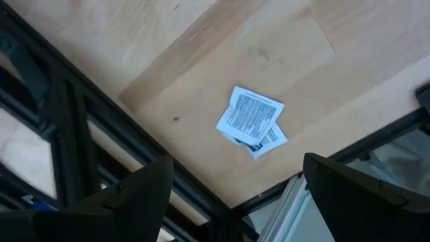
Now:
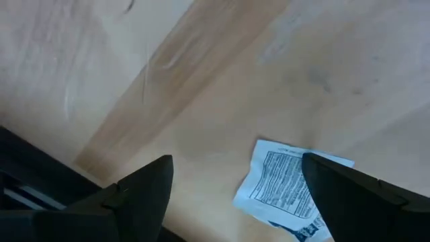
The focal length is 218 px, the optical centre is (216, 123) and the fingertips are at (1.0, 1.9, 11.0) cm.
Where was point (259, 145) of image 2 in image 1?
[235, 90]
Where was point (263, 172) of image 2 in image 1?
[236, 107]
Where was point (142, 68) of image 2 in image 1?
[175, 39]
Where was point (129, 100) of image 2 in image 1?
[164, 57]
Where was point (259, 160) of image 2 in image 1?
[235, 99]
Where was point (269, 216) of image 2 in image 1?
[236, 135]
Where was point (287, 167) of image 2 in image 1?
[250, 105]
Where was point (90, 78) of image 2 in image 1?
[144, 42]
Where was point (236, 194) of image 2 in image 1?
[219, 120]
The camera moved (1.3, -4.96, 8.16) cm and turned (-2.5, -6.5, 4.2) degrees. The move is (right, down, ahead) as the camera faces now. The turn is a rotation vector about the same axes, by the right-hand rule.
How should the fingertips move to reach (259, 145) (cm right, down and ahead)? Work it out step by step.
Same point in image 1: (235, 90)
Lens distortion: small
Without the rotation = (235, 90) rotated by (2.5, 6.5, -4.2) degrees = (258, 77)
Parallax in y = 77 − 145 = -68 px
Pixels from centre = 77 − 123 = -46 px
Depth = (focal length × move down − pixels from centre × move ahead) ÷ parallax = (218 × (-4.96) − (-46) × 8.16) ÷ (-68) = (-1081.28 − (-375.36)) ÷ (-68) = -705.92 ÷ (-68) = 10.4 cm
Right of the camera = (x − centre x) × depth ÷ focal length = (259 − 216) × 10.4 ÷ 218 = 2.1 cm
Down from the camera = (y − centre y) × depth ÷ focal length = (145 − 123) × 10.4 ÷ 218 = 1.0 cm
From the fingertips = (right, down, depth) − fingertips = (2.1, 1.0, 10.4) − (1.0, 1.9, 11.0) = (1.1, -0.9, -0.6) cm
Between the fingers? yes
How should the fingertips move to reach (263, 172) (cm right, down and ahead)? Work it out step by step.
Same point in image 1: (236, 107)
Lens distortion: small
Without the rotation = (236, 107) rotated by (2.5, 6.5, -4.2) degrees = (260, 95)
Parallax in y = 95 − 172 = -77 px
Pixels from centre = 95 − 123 = -28 px
Depth = (focal length × move down − pixels from centre × move ahead) ÷ parallax = (218 × (-4.96) − (-28) × 8.16) ÷ (-77) = (-1081.28 − (-228.48)) ÷ (-77) = -852.8 ÷ (-77) = 11.1 cm
Right of the camera = (x − centre x) × depth ÷ focal length = (263 − 216) × 11.1 ÷ 218 = 2.4 cm
Down from the camera = (y − centre y) × depth ÷ focal length = (172 − 123) × 11.1 ÷ 218 = 2.5 cm
From the fingertips = (right, down, depth) − fingertips = (2.4, 2.5, 11.1) − (1.0, 1.9, 11.0) = (1.4, 0.6, 0.1) cm
Between the fingers? yes
